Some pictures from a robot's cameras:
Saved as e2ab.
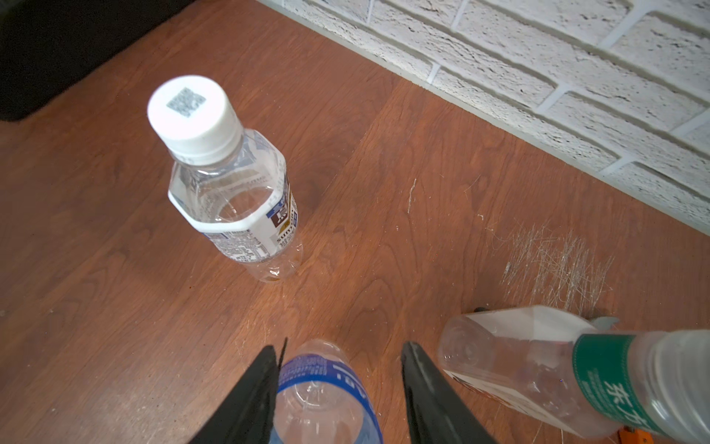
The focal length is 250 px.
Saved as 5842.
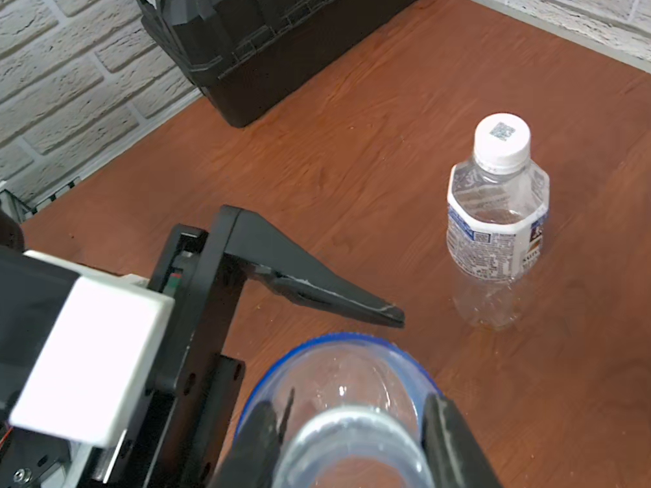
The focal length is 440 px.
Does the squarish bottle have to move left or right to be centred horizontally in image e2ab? right
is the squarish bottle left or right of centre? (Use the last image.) right
